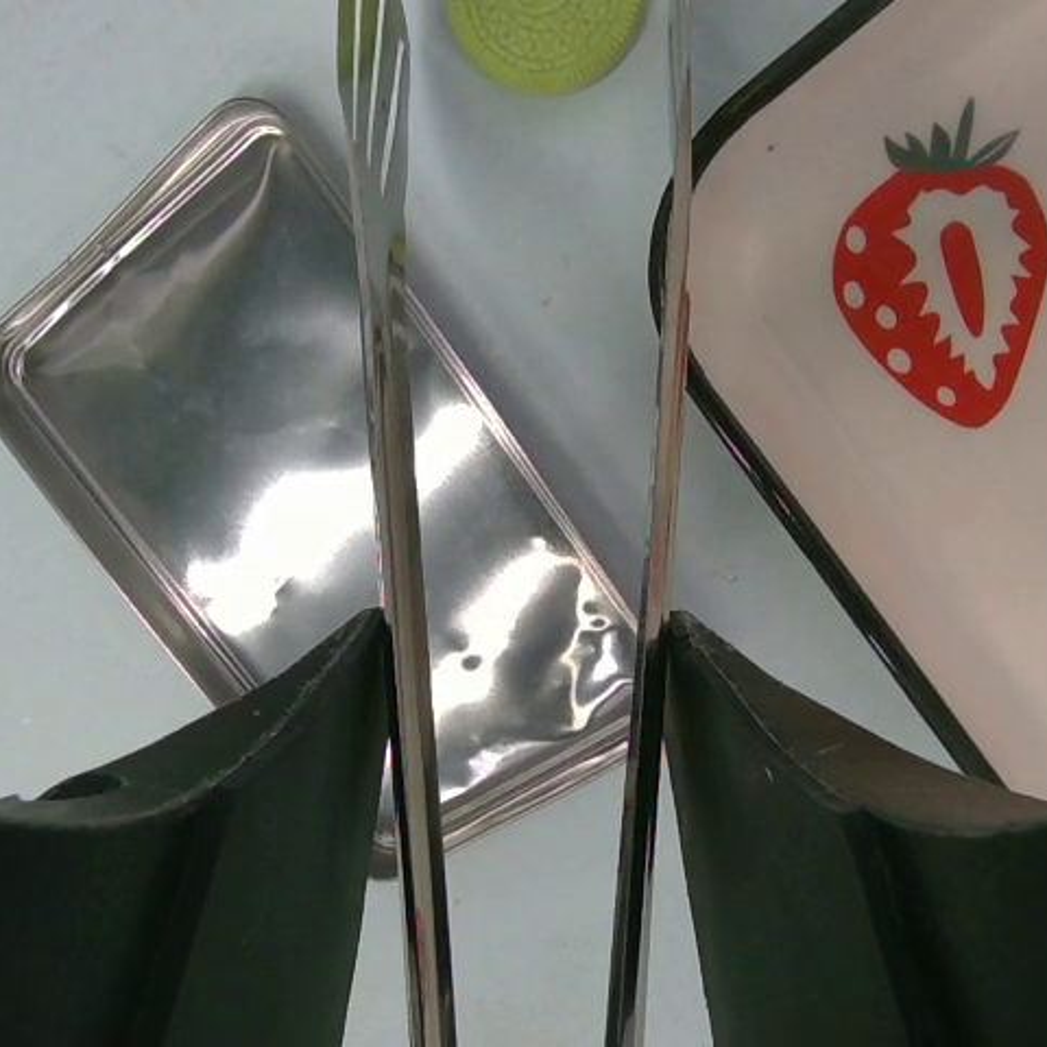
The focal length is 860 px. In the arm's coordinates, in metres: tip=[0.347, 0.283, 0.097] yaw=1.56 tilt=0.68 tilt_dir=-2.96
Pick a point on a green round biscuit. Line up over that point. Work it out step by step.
Green round biscuit: at (537, 44)
Going straight down, the gripper lands at: (573, 526)
Error right in the picture ≈ -0.007 m
Error up in the picture ≈ 0.113 m
Picture right, in the arm's axes = (cos(yaw), sin(yaw)) = (cos(1.56), sin(1.56)) = (0.011, 1.000)
Picture up, in the arm's axes = (-sin(yaw), cos(yaw)) = (-1.000, 0.011)
Move = error right × picture right + error up × picture up = -0.007 × (0.011, 1.000) + 0.113 × (-1.000, 0.011) = (-0.113, -0.006) m
Goal = tip + move = (0.347, 0.283) + (-0.113, -0.006) = (0.234, 0.277) m
Length of the move = √((-0.113)² + (-0.006)²) = 0.113 m
Lined up before the move (within 0.02 m)? 0.113 ≥ 0.02, so no
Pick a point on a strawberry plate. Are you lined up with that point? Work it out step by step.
Strawberry plate: at (930, 371)
Going straight down, the gripper lands at: (573, 526)
Error right in the picture ≈ 0.084 m
Error up in the picture ≈ 0.040 m
Picture right, in the arm's axes = (cos(yaw), sin(yaw)) = (cos(1.56), sin(1.56)) = (0.011, 1.000)
Picture up, in the arm's axes = (-sin(yaw), cos(yaw)) = (-1.000, 0.011)
Move = error right × picture right + error up × picture up = 0.084 × (0.011, 1.000) + 0.040 × (-1.000, 0.011) = (-0.039, 0.084) m
Goal = tip + move = (0.347, 0.283) + (-0.039, 0.084) = (0.308, 0.367) m
Length of the move = √((-0.039)² + 0.084²) = 0.093 m
Lined up (within 0.02 m)? 0.093 ≥ 0.02, so no
